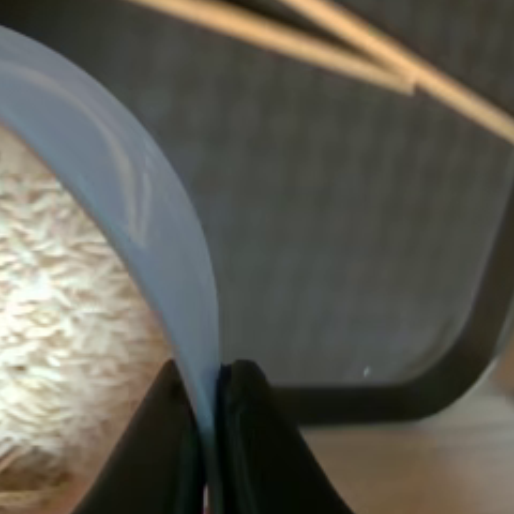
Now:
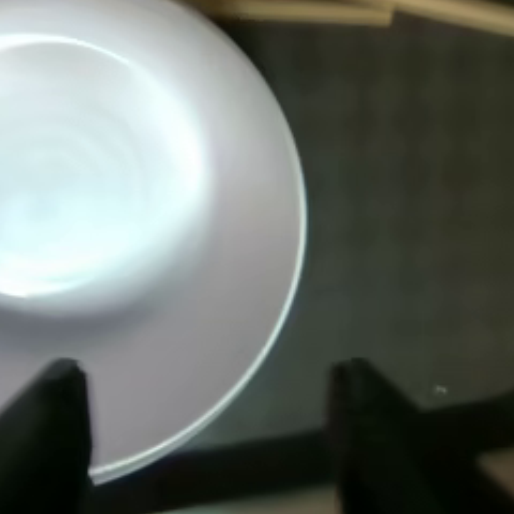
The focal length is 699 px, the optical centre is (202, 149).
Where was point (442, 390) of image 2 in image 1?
[367, 372]
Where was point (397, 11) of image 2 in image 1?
[416, 85]
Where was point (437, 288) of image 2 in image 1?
[385, 293]
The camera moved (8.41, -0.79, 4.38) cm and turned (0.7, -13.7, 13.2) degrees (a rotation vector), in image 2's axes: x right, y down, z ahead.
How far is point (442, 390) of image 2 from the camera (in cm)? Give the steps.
Match in image 1: (367, 372)
Lens distortion: small
Without the rotation = (367, 372) rotated by (-0.7, 13.7, -13.2) degrees = (613, 336)
Disparity in x = 613 - 442 = 171 px
Pixels from centre = 613 - 202 = 411 px
Depth = (focal length * move right - pixels from centre * move ahead) / disparity = (699 * 8.41 - 411 * 4.38) / 171 = (5878.59 - 1800.18) / 171 = 4078.41 / 171 = 23.9 cm
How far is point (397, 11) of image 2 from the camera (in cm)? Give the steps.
Match in image 1: (416, 85)
Lens distortion: small
Without the rotation = (416, 85) rotated by (-0.7, 13.7, -13.2) degrees = (593, 14)
Disparity in x = 593 - 397 = 196 px
Pixels from centre = 593 - 202 = 391 px
Depth = (focal length * move right - pixels from centre * move ahead) / disparity = (699 * 8.41 - 391 * 4.38) / 196 = (5878.59 - 1712.58) / 196 = 4166.01 / 196 = 21.3 cm
